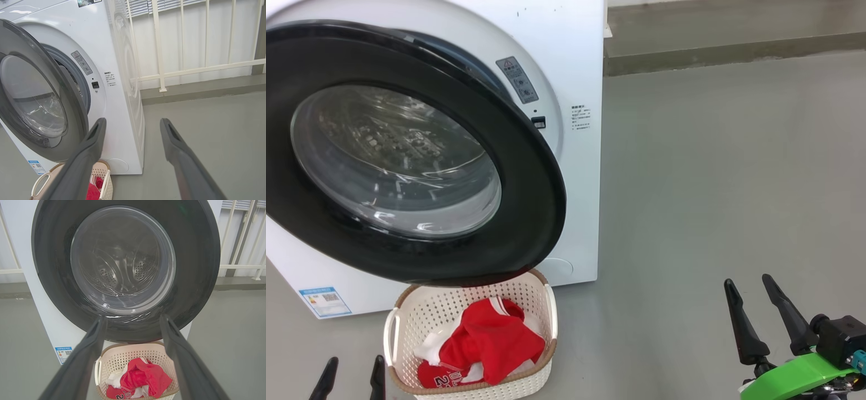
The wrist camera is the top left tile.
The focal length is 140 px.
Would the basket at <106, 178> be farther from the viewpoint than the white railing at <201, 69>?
No
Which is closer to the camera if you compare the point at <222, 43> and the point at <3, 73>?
The point at <3, 73>
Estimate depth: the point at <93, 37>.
403 mm
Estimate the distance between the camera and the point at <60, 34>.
420 mm
